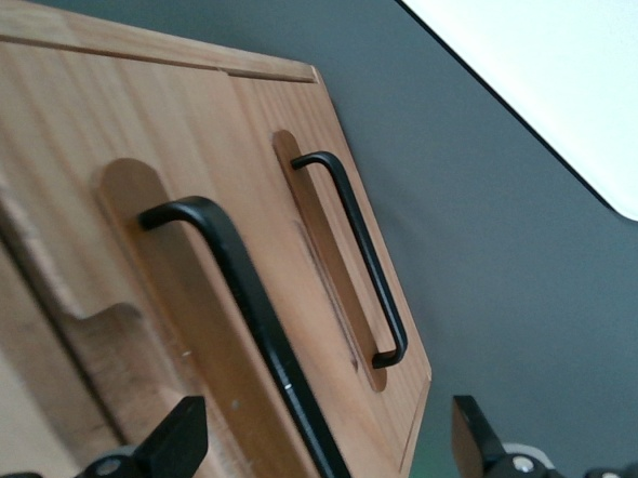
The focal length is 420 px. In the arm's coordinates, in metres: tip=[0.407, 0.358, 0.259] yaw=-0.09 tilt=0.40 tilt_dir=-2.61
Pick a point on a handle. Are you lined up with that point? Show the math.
Handle: pixel (198, 211)
Where the gripper would land: (436, 216)
Gap right in the image ≈ -0.045 m
Gap up in the image ≈ 0.070 m
Image right, in the arm's axes = (cos(yaw), sin(yaw)) = (cos(-0.09), sin(-0.09)) = (0.996, -0.090)
Image up, in the arm's axes = (-sin(yaw), cos(yaw)) = (0.090, 0.996)
Move = gap right * image right + gap up * image up = -0.045 * (0.996, -0.090) + 0.070 * (0.090, 0.996) = (-0.039, 0.074) m
Goal = tip + move = (0.407, 0.358) + (-0.039, 0.074) = (0.368, 0.432) m
Length of the move = sqrt((-0.039)^2 + 0.074^2) = 0.084 m
Lined up (within 0.02 m)? 0.084 >= 0.02, so no
